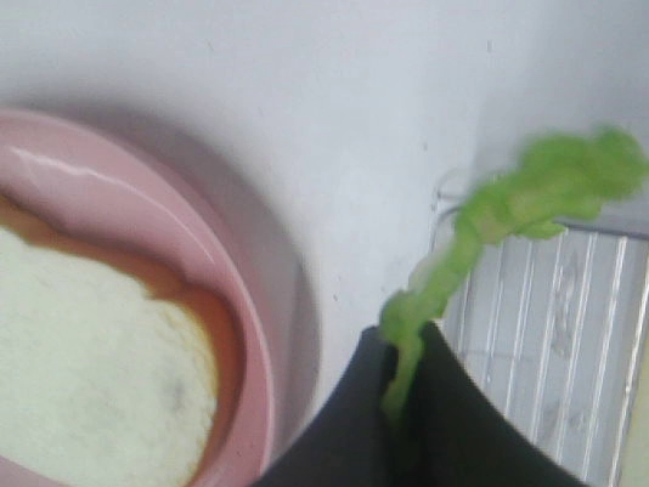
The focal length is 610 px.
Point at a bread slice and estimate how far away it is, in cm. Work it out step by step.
Pixel: (109, 341)
Endpoints: (42, 474), (134, 255)
Apparent size = sqrt((134 - 42)^2 + (474 - 255)^2) = 238 px
True size: about 10.3 cm
Depth = focal length * true size / apparent size = 610 * 10.3 / 238 = 26.4 cm
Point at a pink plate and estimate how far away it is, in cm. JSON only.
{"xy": [95, 187], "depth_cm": 25.9}
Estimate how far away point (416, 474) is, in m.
0.103
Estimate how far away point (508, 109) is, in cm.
23.8
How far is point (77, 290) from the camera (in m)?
0.249
